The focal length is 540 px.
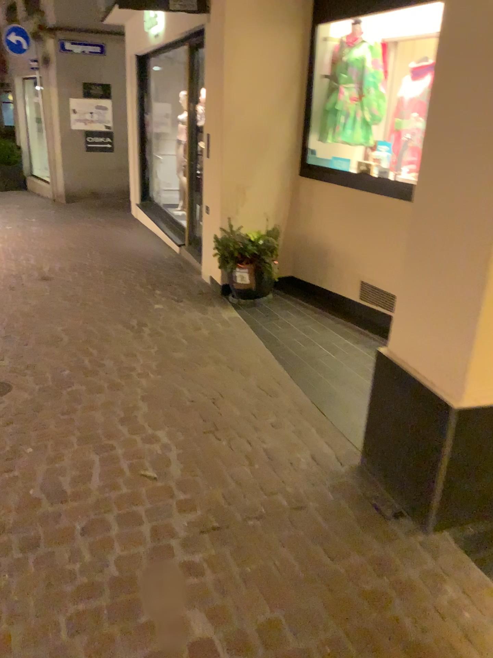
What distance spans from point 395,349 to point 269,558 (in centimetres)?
86

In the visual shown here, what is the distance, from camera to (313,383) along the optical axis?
123 inches

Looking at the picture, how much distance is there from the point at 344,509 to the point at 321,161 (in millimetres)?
3162

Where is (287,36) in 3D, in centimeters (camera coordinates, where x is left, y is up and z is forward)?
(-33, 225, 430)

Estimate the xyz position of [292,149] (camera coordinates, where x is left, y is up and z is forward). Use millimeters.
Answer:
(-402, 1468, 4633)

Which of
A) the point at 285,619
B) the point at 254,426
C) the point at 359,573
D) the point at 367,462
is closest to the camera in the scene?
the point at 285,619

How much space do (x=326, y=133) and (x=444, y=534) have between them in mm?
3316

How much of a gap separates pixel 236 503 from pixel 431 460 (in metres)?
0.75

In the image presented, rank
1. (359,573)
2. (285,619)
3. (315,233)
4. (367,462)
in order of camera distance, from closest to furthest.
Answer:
1. (285,619)
2. (359,573)
3. (367,462)
4. (315,233)

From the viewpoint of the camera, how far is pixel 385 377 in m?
2.09

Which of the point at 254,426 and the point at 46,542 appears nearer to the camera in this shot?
the point at 46,542

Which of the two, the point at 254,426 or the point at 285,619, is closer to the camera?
the point at 285,619

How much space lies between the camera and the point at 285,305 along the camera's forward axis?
14.8ft

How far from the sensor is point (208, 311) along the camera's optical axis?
4391 millimetres

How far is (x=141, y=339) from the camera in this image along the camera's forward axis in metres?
3.80

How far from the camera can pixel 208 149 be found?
14.8 ft

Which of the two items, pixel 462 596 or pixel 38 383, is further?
pixel 38 383

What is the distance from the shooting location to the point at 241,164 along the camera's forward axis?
4.54 metres

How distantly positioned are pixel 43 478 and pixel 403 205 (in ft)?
9.11

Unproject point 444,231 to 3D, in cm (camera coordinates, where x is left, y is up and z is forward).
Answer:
(-65, 29, 178)

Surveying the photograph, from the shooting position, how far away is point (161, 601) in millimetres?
1643

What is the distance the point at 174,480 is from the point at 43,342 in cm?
194

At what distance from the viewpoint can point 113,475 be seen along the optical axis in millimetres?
2258
